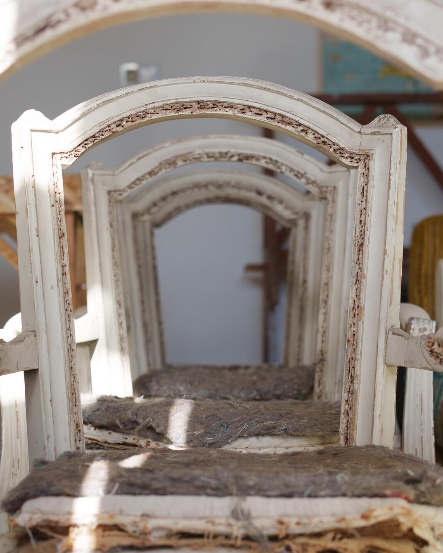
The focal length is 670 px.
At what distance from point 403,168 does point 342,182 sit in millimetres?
738

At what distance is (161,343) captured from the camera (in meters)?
3.29

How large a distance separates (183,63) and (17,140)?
10.1ft

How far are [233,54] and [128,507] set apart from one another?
3.73 metres

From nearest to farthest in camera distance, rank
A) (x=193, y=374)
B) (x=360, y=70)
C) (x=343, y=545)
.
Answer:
(x=343, y=545) < (x=193, y=374) < (x=360, y=70)

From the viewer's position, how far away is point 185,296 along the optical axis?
15.1 feet

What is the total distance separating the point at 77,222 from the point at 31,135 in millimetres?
1325

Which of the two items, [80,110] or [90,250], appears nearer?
[80,110]

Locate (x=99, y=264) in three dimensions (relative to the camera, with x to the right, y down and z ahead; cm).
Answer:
(-40, -4, 218)

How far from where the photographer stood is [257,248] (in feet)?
14.9

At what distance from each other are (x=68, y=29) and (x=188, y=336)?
151 inches

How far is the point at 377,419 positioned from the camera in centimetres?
150

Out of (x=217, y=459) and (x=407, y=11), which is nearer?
(x=407, y=11)

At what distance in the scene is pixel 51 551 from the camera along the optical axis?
3.73ft

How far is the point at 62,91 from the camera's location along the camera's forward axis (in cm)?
440

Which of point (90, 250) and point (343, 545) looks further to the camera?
point (90, 250)

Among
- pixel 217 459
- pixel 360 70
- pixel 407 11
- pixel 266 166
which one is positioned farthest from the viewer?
pixel 360 70

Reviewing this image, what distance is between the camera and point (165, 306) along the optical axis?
4609 millimetres

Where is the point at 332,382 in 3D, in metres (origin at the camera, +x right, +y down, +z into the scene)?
(0.36, 0.35, 2.19)

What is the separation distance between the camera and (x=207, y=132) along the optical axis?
4.35 metres

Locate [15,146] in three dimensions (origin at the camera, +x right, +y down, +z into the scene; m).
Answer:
(-0.47, -0.29, 1.51)

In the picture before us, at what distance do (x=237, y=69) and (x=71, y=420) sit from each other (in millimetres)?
3360

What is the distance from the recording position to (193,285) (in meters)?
4.61
